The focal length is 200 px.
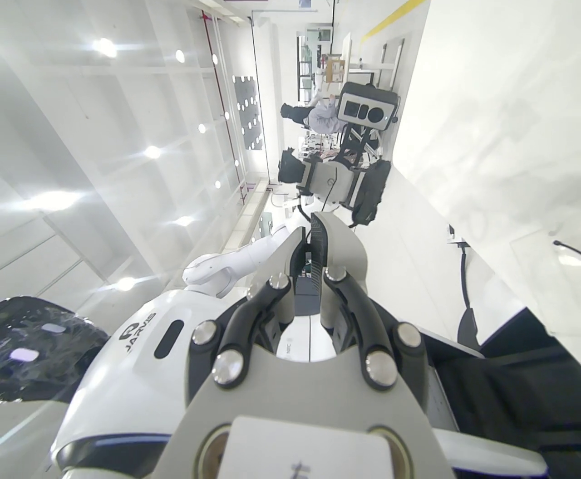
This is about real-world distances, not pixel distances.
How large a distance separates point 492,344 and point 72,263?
570.7 cm

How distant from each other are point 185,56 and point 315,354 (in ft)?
24.141

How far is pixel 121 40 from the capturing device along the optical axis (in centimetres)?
397.8

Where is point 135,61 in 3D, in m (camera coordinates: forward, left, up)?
(4.242, 3.615, 3.414)

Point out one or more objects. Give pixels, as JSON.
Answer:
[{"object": "zip tie", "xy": [328, 190]}]

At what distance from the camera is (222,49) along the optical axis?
599.2cm

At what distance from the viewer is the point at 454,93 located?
0.386 metres

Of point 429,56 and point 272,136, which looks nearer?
point 429,56

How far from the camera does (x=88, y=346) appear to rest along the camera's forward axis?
0.445 meters

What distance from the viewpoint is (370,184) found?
220mm

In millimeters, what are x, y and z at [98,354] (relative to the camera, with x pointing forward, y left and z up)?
(374, 388, -242)

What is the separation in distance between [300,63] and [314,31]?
0.744 m

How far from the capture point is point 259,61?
5936 millimetres

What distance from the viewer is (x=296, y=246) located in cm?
10.5

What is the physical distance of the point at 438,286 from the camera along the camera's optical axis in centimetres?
146.6

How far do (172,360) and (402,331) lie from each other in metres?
0.441

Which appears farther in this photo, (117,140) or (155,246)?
(155,246)

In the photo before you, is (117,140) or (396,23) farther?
(117,140)
